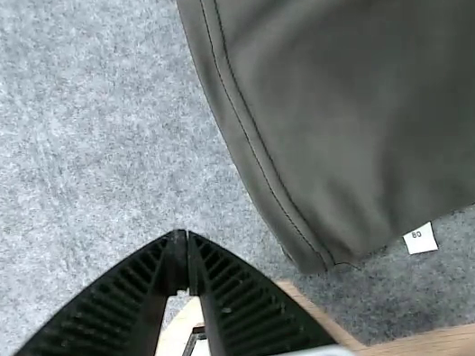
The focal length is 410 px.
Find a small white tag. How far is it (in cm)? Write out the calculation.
Location: (418, 236)
Edge pixels: (416, 229), (423, 252)
Apparent span = √((423 − 416)² + (252 − 229)²) = 24 px
Actual span ≈ 1.3 cm
Depth = focal length × actual span ÷ apparent span = 410 × 1.3 ÷ 24 = 22.2 cm
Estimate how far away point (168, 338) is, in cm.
26.0
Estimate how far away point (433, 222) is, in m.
0.225
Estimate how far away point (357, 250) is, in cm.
23.2
